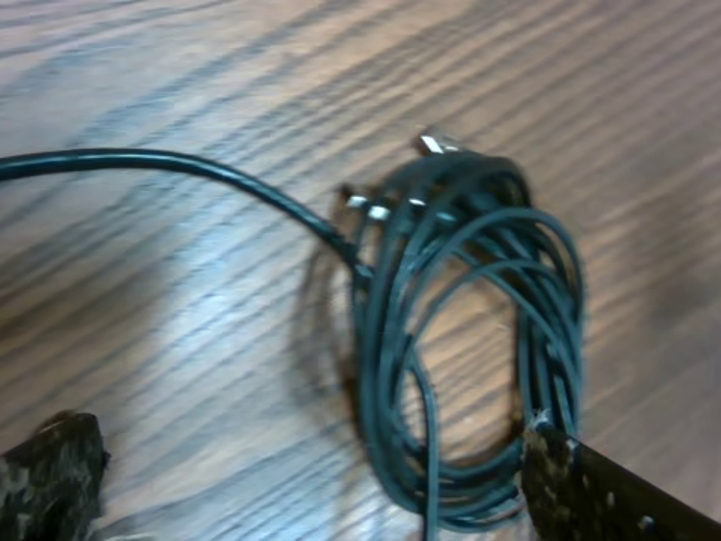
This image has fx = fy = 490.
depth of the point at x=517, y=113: 0.198 metres.
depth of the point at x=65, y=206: 0.127 metres.
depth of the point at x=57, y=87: 0.125 metres.
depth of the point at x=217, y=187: 0.145 metres.
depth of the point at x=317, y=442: 0.160 metres.
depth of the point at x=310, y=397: 0.159 metres.
